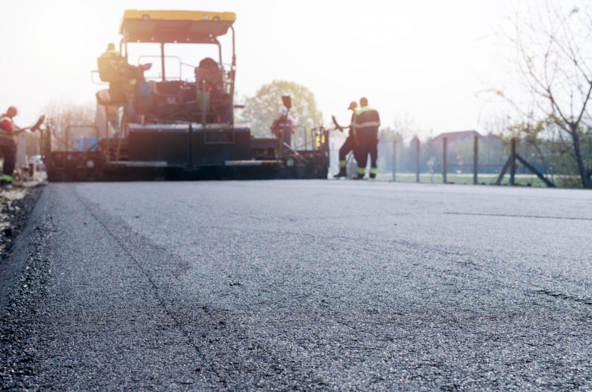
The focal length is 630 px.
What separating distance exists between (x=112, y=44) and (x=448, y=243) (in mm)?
11344

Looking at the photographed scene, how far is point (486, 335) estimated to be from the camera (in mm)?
2049

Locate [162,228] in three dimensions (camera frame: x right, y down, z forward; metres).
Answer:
(-1.03, 0.25, 4.84)

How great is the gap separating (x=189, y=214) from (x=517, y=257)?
3.22 m

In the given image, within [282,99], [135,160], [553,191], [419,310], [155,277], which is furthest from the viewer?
[282,99]

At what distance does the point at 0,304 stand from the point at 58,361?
0.90 m

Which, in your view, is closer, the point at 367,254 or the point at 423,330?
the point at 423,330

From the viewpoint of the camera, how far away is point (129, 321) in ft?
7.48

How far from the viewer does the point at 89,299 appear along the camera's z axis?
2.63 m

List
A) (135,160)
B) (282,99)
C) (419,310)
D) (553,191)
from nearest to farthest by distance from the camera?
(419,310) → (553,191) → (135,160) → (282,99)

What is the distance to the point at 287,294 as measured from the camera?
8.72 ft

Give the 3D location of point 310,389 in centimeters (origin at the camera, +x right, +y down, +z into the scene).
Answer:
(4, 49, 160)

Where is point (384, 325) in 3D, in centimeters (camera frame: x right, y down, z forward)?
(31, 45, 218)

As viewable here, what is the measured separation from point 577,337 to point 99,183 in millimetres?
11182

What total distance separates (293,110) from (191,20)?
140 ft

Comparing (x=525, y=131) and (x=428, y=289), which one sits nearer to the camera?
(x=428, y=289)

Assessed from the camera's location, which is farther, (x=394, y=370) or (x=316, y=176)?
(x=316, y=176)

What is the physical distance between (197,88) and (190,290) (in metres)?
11.3

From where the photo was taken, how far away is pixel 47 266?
3.39 m

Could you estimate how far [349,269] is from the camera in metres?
3.19

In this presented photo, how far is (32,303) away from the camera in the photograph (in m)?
2.58

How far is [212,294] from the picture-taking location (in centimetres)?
267

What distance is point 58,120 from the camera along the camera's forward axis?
63.3 metres
